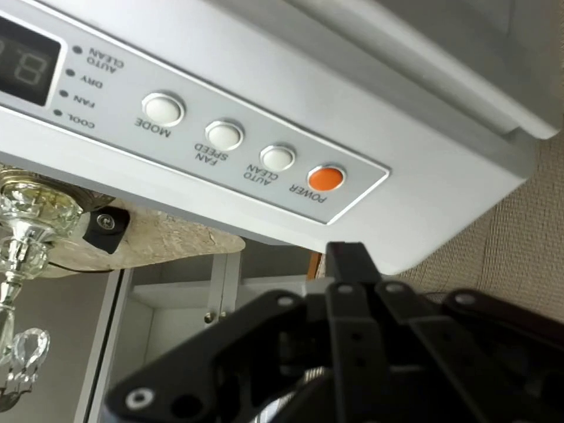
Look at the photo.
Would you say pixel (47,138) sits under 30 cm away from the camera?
yes

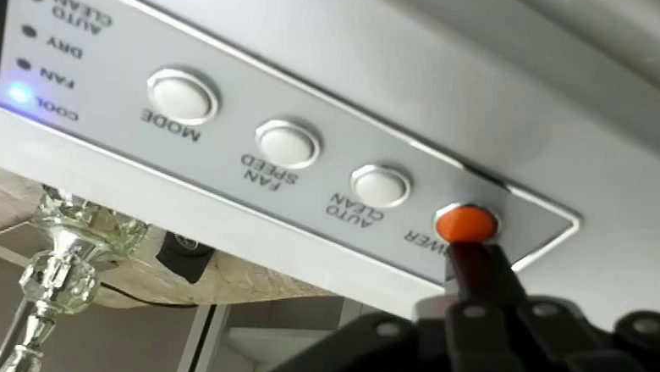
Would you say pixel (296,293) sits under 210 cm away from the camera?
yes

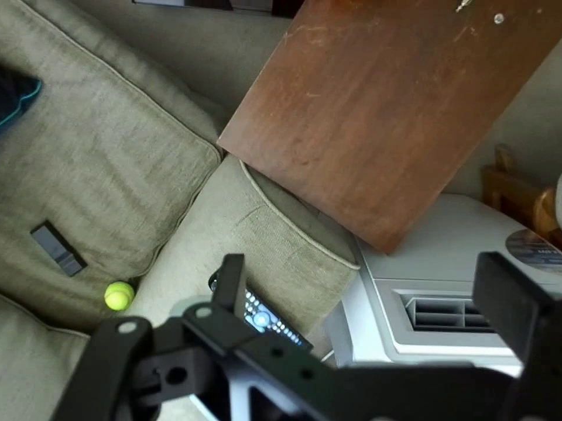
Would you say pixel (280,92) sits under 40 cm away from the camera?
no

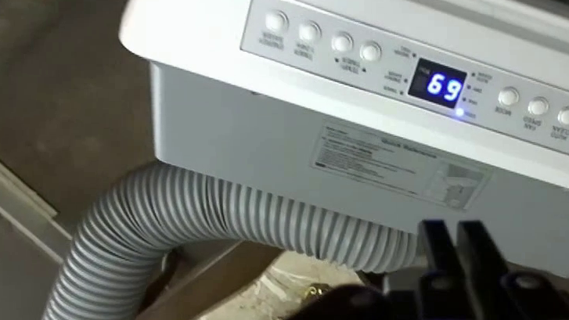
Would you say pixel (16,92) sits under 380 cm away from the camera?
yes

